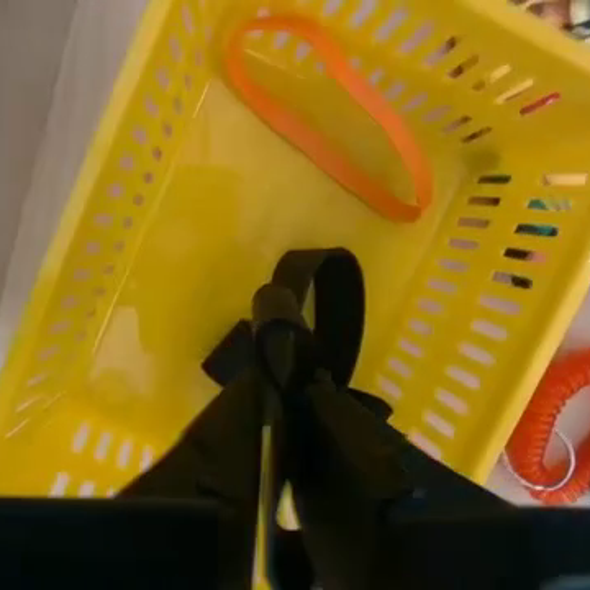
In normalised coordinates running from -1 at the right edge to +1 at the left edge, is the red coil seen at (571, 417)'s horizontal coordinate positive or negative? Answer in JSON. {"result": "negative"}
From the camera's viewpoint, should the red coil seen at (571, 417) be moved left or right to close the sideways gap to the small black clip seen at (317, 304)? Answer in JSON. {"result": "left"}
